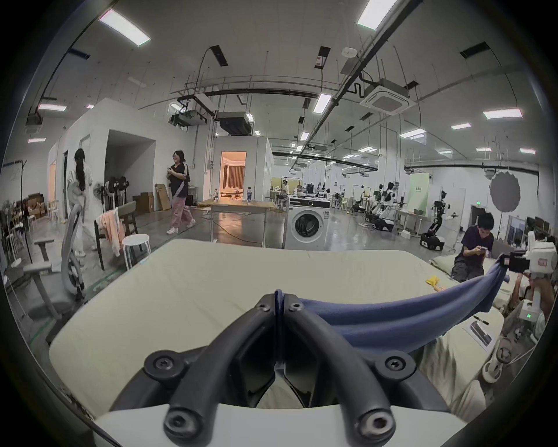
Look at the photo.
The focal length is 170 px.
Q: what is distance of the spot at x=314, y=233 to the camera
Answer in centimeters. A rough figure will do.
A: Roughly 237 cm from the viewpoint.
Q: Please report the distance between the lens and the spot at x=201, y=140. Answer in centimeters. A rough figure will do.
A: I'd say 563 cm.
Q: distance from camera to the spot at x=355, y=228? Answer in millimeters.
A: Its depth is about 4614 mm.
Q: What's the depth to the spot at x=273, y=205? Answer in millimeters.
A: Its depth is about 2113 mm.
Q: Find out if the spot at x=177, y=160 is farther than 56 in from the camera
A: yes
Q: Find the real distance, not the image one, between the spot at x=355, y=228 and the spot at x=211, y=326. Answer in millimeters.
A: Approximately 4893 mm.
